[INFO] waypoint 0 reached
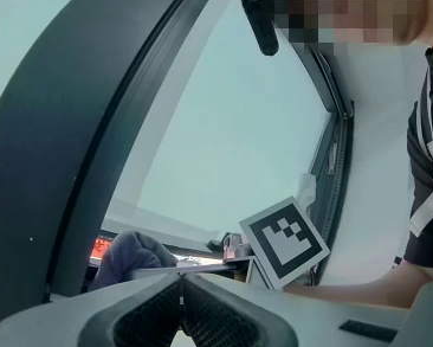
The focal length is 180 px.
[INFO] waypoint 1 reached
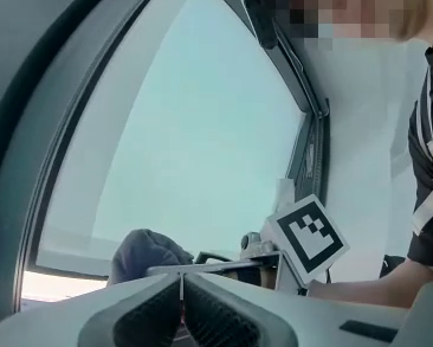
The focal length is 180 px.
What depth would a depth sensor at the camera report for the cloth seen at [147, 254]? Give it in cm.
15.5 cm, roughly.

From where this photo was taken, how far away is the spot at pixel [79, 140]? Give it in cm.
24.1 cm from the camera.

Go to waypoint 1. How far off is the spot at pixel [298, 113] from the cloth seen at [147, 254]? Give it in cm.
About 87.4 cm apart.

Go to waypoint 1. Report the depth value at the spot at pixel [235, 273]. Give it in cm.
The depth is 14.3 cm.

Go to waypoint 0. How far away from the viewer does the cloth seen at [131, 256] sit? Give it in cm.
16.3 cm.

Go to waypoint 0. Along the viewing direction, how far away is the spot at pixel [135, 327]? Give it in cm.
5.5 cm or so.

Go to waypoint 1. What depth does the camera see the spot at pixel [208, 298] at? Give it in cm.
Maybe 7.8 cm.

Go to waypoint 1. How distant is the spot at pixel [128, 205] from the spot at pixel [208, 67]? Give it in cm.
I'd say 37.6 cm.

